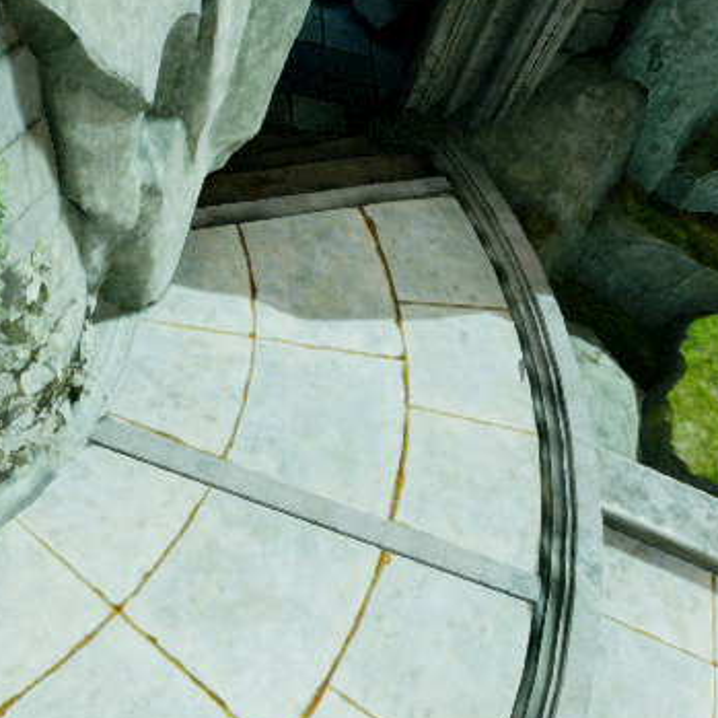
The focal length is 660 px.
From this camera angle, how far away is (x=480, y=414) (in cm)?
617

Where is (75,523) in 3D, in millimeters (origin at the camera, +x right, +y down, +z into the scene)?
(-2024, 1175, 4381)

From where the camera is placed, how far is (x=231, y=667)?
13.6 feet

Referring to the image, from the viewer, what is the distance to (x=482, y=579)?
5123mm

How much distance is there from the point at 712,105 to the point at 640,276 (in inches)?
73.8

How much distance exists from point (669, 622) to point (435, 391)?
2722 mm

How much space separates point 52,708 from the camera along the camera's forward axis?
366 centimetres

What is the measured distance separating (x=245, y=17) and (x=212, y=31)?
0.64 metres

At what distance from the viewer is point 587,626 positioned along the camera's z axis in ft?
16.4

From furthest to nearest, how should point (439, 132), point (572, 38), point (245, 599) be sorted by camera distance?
1. point (439, 132)
2. point (572, 38)
3. point (245, 599)

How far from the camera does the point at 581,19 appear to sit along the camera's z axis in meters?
7.31

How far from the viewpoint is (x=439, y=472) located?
5.64m

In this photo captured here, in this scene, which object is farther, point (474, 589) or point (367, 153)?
point (367, 153)

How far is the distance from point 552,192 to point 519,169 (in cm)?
45

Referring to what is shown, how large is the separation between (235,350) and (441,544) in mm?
2380

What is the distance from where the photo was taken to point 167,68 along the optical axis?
12.9 ft

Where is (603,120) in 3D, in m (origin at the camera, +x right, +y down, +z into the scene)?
(2.53, -2.46, 7.68)

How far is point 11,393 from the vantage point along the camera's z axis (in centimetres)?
362

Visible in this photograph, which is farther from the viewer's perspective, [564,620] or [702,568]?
[702,568]

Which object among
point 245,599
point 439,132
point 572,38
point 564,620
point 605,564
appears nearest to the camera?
point 245,599

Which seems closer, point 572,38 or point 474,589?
point 474,589

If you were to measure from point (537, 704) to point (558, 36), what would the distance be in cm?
624

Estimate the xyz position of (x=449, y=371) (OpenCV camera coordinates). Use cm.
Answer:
(82, 15, 637)
